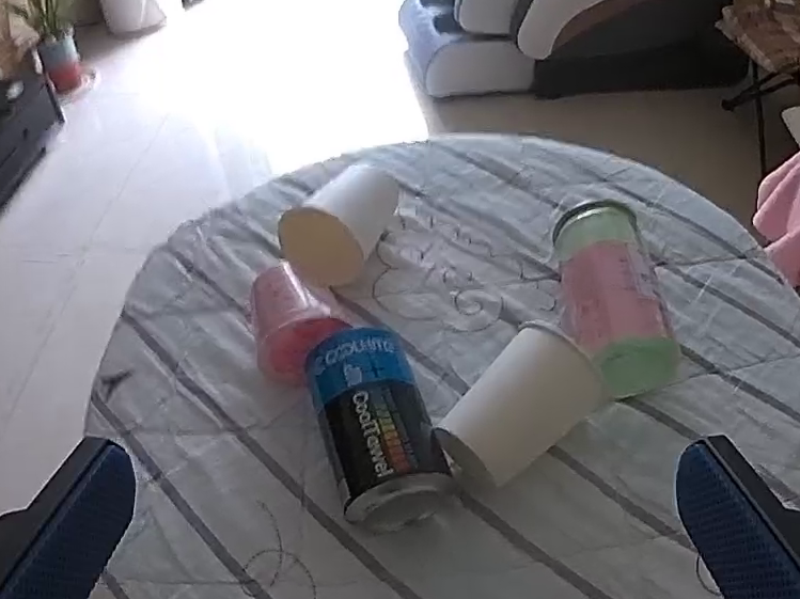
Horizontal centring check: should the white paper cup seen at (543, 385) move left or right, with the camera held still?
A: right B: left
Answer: B
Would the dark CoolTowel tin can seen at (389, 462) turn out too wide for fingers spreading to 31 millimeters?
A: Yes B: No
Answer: A
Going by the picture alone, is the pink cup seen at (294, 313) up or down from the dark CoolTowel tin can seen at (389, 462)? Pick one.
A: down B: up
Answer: B
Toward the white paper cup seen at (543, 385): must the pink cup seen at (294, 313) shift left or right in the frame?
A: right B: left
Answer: A
